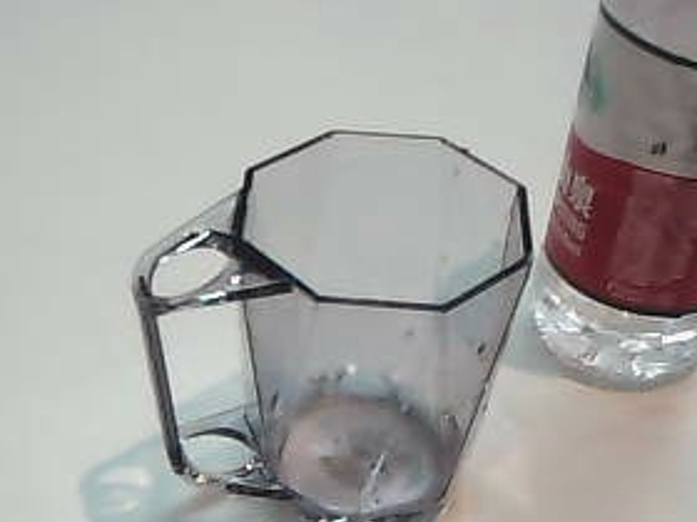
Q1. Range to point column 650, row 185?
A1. about 35.1 cm

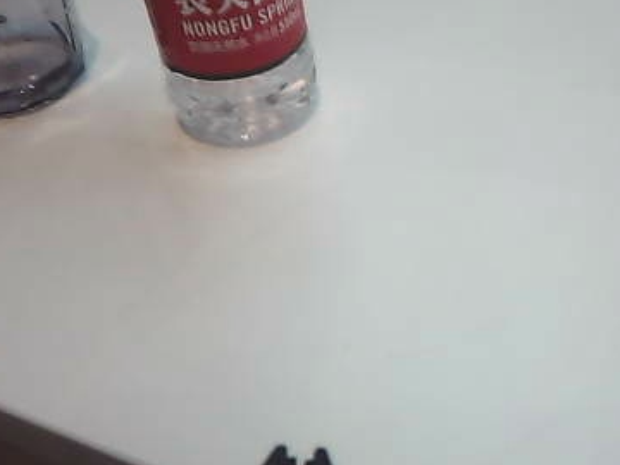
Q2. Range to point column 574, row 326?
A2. about 24.1 cm

